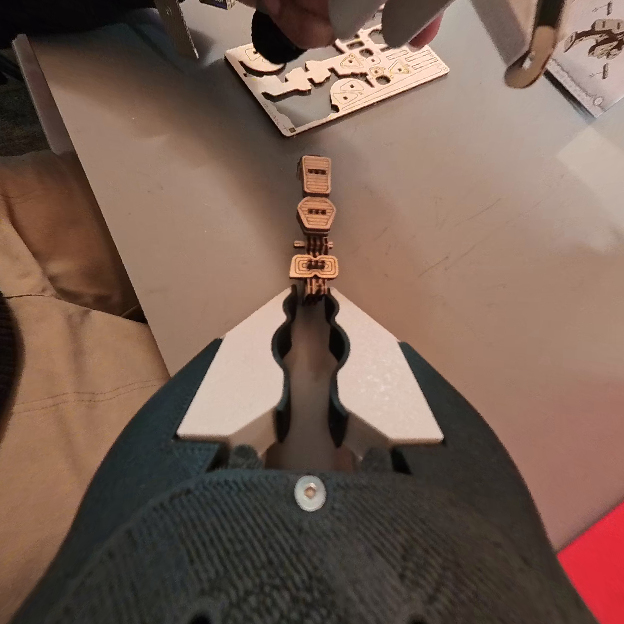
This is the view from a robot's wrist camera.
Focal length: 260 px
what is distance of the spot at pixel (493, 49) to the camera
Give it in cm.

approx. 24.3 cm

what is distance of the spot at pixel (187, 232) to the camera
Give it in cm.

approx. 16.0 cm

what is distance of the spot at pixel (500, 18) to the camera
Give it in cm.

approx. 6.9 cm

what is distance of the spot at pixel (30, 15) to the camera
Give it in cm.

approx. 17.8 cm

what is distance of the spot at pixel (584, 31) to the camera
Give it in cm.

approx. 21.8 cm

